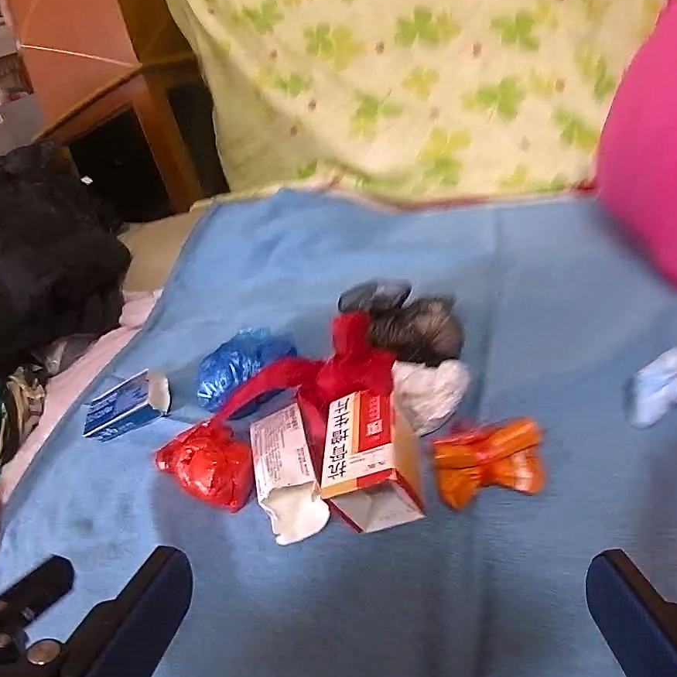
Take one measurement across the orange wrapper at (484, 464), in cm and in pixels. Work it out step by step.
Real span ≈ 6.7 cm
Edge pixels: (436, 473), (539, 454)
Span in the image = sqrt((539 - 436)^2 + (473 - 454)^2) = 105 px
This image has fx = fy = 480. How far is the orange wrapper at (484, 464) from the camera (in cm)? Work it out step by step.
Distance = focal length * real span / span in the image = 480 * 6.7 / 105 = 30.6 cm
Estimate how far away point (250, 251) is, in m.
0.67
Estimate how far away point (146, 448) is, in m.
0.41
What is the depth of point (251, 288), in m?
0.64
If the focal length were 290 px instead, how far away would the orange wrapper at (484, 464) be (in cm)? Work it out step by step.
Distance = focal length * real span / span in the image = 290 * 6.7 / 105 = 18.5 cm
